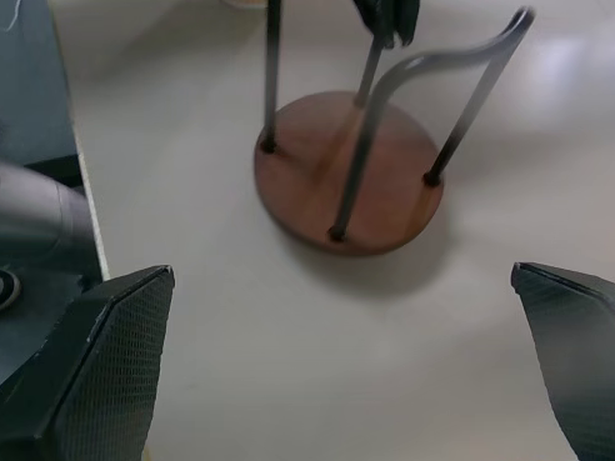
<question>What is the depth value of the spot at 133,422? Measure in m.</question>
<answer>Approximately 0.077 m.</answer>
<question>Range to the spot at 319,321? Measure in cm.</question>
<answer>Approximately 27.2 cm.</answer>
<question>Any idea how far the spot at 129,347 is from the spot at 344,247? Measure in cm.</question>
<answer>Approximately 20.2 cm.</answer>
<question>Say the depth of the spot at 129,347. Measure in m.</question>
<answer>Approximately 0.078 m.</answer>
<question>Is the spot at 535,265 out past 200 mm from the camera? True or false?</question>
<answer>False.</answer>
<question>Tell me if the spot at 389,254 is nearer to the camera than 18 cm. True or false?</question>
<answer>False.</answer>
